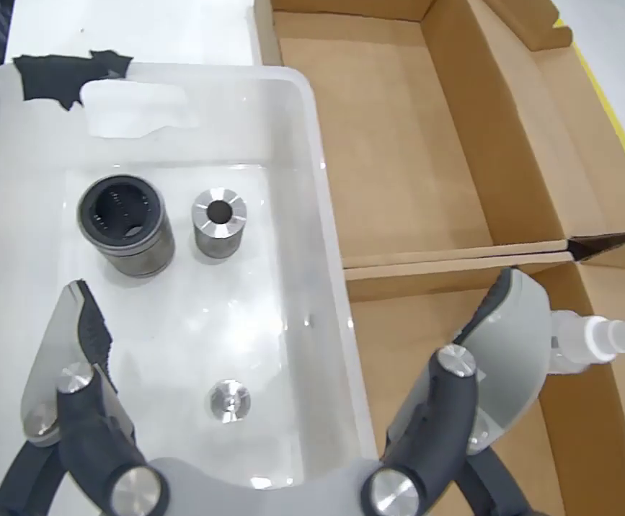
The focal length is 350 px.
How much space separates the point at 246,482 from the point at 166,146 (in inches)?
10.36

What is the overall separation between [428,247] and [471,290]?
0.06m

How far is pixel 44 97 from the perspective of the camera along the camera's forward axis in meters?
0.20

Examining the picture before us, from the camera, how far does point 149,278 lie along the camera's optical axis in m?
0.26

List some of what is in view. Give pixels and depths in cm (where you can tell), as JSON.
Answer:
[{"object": "silver bushing", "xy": [219, 220], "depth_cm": 25.0}, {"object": "white spray bottle", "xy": [603, 339], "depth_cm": 19.6}, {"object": "black ring bearing", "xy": [126, 232]}, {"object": "small silver cap", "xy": [231, 399]}]

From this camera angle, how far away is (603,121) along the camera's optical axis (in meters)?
0.47

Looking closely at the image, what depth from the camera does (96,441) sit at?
6.6 centimetres

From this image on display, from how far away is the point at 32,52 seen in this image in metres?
0.29

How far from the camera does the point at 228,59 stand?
0.34 metres

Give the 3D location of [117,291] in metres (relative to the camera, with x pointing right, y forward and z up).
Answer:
(-0.151, 0.251, -0.026)

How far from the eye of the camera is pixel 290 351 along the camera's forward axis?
0.893ft

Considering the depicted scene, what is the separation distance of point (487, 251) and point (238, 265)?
0.633 feet

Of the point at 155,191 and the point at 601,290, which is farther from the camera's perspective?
the point at 601,290

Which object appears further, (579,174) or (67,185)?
(579,174)

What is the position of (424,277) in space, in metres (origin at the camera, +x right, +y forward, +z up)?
(0.078, 0.254, -0.014)

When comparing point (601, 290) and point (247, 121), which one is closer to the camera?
point (247, 121)

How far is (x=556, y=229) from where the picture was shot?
29.4cm

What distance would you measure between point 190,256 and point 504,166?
301 millimetres
